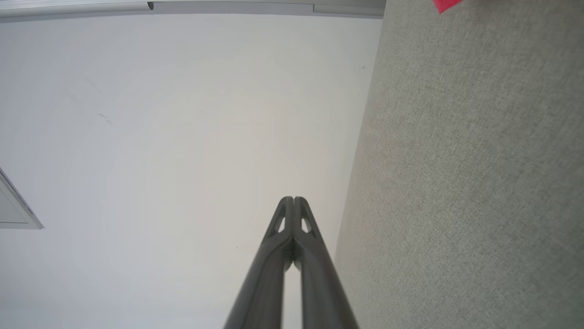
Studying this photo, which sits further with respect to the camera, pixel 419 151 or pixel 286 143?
pixel 286 143

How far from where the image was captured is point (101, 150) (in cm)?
56.0

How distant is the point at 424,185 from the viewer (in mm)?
205

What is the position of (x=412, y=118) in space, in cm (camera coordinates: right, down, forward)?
(12.4, -4.7, 22.6)

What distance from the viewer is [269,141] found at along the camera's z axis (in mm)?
577

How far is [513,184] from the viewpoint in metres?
0.127

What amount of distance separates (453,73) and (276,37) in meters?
0.407

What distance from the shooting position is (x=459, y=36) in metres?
0.167

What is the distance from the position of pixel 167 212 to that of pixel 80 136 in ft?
0.940

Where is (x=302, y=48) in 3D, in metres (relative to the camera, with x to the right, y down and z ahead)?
(0.027, -0.257, 0.496)

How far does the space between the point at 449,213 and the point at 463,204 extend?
0.051ft

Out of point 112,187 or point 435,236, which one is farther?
point 112,187

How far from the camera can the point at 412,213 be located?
0.726 ft

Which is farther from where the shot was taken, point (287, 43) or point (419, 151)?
point (287, 43)

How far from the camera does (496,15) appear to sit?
0.445 ft

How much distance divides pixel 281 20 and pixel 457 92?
422mm

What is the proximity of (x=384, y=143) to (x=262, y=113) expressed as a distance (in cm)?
33.6

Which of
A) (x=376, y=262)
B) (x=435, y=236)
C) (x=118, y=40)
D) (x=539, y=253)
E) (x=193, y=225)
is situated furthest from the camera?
(x=193, y=225)

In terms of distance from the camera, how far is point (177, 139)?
0.561 meters

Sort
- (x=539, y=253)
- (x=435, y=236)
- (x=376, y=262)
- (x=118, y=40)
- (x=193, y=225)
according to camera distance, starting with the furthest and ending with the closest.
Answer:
(x=193, y=225), (x=118, y=40), (x=376, y=262), (x=435, y=236), (x=539, y=253)

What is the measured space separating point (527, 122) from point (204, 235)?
728mm

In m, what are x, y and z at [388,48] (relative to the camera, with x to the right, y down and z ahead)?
(0.130, -0.154, 0.293)

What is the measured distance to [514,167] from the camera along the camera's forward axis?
0.127m
